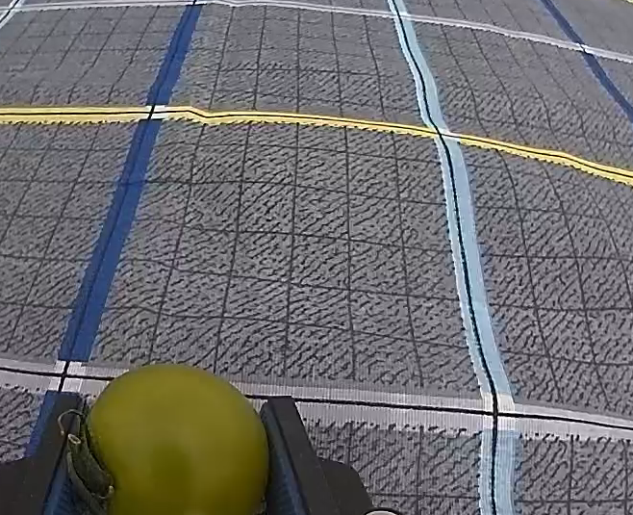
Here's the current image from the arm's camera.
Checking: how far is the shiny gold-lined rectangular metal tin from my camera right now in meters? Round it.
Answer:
not in the image
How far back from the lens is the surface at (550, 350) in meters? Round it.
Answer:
0.15 m
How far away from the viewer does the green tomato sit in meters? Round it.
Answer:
0.09 m
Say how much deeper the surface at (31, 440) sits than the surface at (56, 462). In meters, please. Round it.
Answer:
0.03 m
